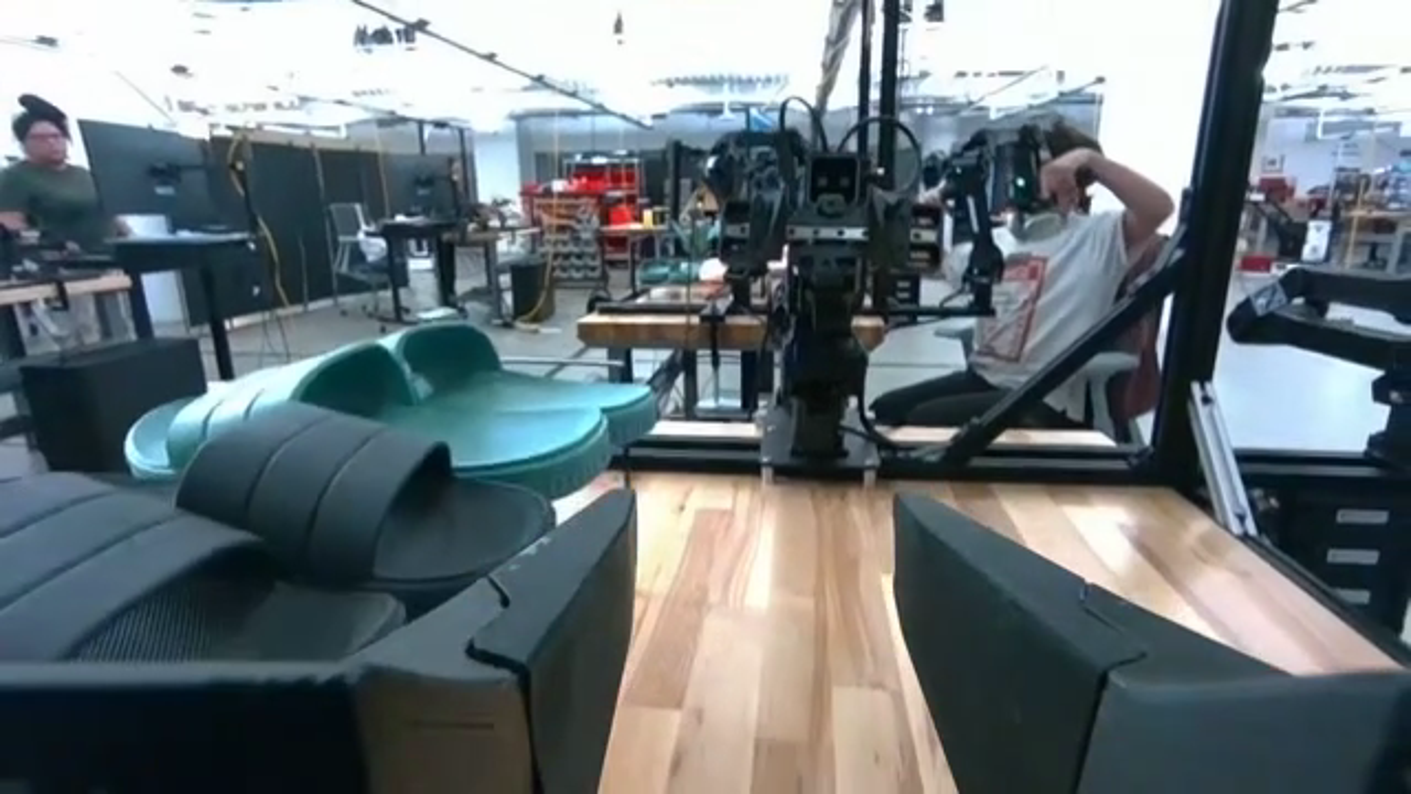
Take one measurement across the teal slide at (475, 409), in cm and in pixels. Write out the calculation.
Physical size ≈ 24.5 cm
Edge pixels: (194, 397), (655, 418)
Size in pixels = √((655 − 194)² + (418 − 397)²) = 461 px
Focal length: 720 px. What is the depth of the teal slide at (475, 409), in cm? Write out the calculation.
Depth = focal length × physical size / size in pixels = 720 × 24.5 / 461 = 38.3 cm
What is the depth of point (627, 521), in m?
0.094
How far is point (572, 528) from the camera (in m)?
0.090
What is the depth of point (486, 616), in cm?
6.7
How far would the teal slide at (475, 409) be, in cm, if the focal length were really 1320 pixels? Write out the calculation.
Depth = focal length × physical size / size in pixels = 1320 × 24.5 / 461 = 70.2 cm
